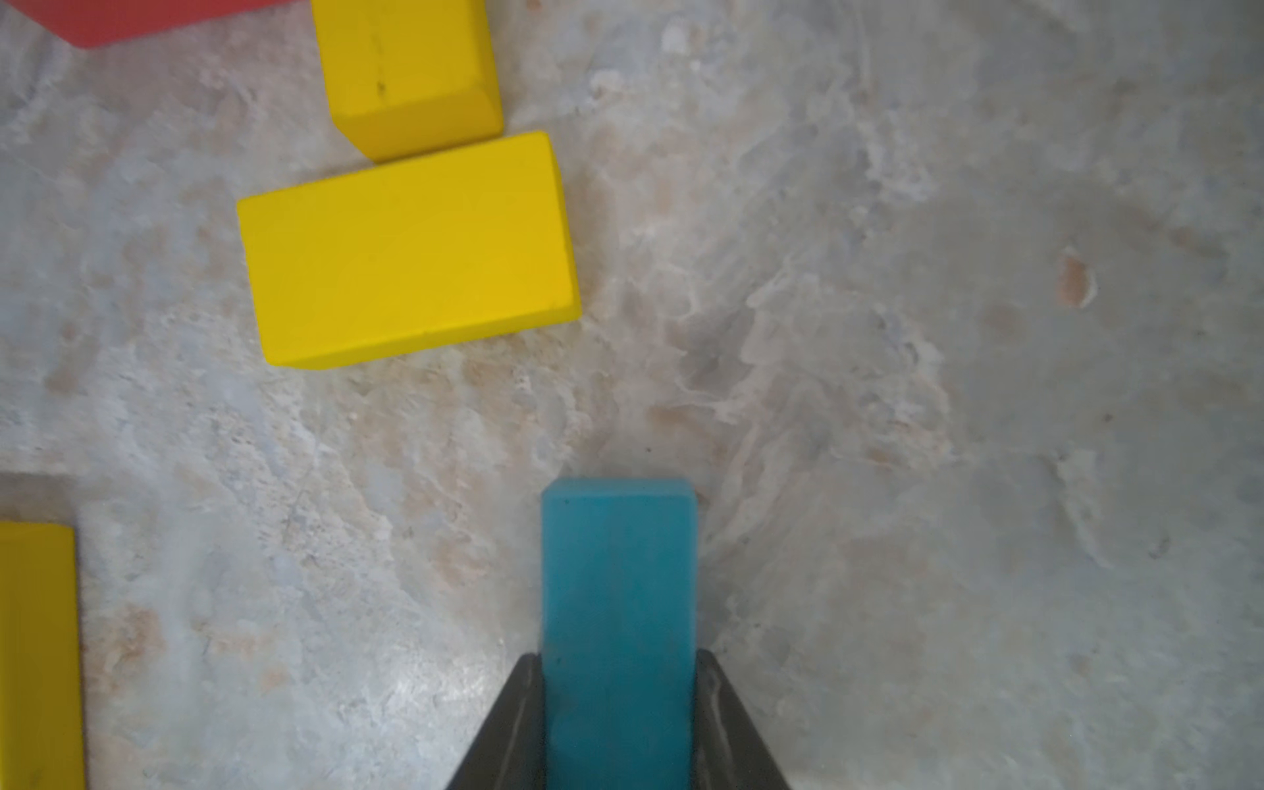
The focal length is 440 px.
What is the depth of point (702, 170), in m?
0.094
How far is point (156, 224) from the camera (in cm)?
10.1
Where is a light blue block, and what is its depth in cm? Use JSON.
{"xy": [621, 528], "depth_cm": 8.3}
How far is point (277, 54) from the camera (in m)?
0.098
